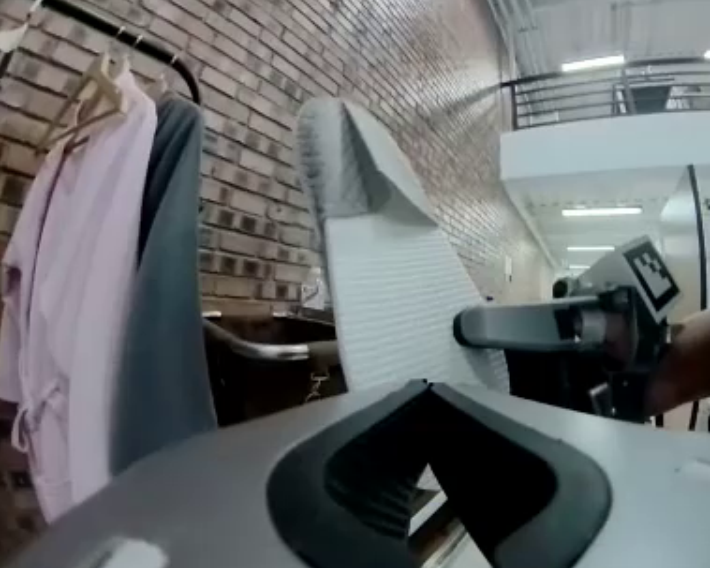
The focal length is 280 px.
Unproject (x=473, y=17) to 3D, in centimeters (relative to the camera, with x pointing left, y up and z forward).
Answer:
(-114.7, 296.7, 214.0)

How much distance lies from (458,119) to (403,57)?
2.556 feet

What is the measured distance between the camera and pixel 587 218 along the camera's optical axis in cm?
334.9

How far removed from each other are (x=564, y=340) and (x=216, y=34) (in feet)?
3.44

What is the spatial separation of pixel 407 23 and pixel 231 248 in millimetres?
1661

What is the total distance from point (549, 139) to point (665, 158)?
1.27 m

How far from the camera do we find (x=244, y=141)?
0.77 meters

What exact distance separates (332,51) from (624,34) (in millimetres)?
5101

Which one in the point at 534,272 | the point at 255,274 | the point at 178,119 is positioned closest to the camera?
the point at 178,119

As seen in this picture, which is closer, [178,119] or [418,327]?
[418,327]

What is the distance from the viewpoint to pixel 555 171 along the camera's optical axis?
91.44 inches

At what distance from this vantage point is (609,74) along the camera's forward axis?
1948 mm

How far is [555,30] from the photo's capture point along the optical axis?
2.62 metres

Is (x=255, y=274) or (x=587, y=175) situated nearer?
(x=255, y=274)

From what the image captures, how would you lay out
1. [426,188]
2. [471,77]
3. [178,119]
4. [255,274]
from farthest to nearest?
[471,77] > [426,188] > [255,274] > [178,119]

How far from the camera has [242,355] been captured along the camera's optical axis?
0.43 m

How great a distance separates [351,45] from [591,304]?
53.89 inches

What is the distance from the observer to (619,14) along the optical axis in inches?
72.74

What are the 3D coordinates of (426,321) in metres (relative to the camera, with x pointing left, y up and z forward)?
(-0.044, -0.024, 0.174)

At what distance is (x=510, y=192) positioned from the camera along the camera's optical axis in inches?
121.31

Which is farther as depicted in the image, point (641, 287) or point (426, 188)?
point (426, 188)

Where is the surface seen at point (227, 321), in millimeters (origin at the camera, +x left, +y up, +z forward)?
(339, -102, 760)

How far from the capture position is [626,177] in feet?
6.46
